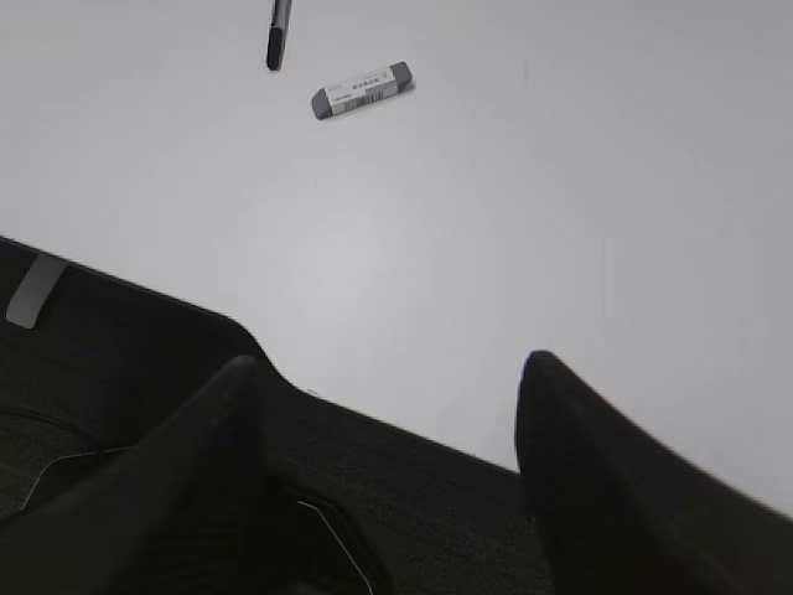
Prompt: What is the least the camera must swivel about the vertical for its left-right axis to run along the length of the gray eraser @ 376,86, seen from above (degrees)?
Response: 21

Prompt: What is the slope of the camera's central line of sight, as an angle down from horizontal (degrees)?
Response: 71

